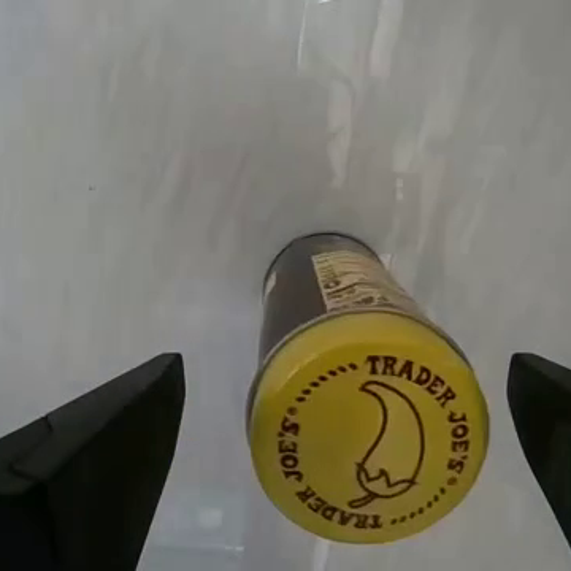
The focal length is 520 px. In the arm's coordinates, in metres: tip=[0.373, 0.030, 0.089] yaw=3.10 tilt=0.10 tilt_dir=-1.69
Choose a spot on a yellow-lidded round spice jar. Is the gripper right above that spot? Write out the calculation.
Yellow-lidded round spice jar: pixel (367, 427)
Where the gripper would land: (352, 379)
Offset right in the image ~ 0.002 m
Offset up in the image ~ -0.005 m
Image right, in the arm's axes = (cos(yaw), sin(yaw)) = (cos(3.10), sin(3.10)) = (-0.999, 0.042)
Image up, in the arm's axes = (-sin(yaw), cos(yaw)) = (-0.042, -0.999)
Move = offset right * image right + offset up * image up = 0.002 * (-0.999, 0.042) + (-0.005) * (-0.042, -0.999) = (-0.002, 0.005) m
Goal = tip + move = (0.373, 0.030) + (-0.002, 0.005) = (0.371, 0.035) m
Distance to move = sqrt((-0.002)**2 + 0.005**2) = 0.005 m
Lined up (within 0.02 m)? 0.005 < 0.02, so yes
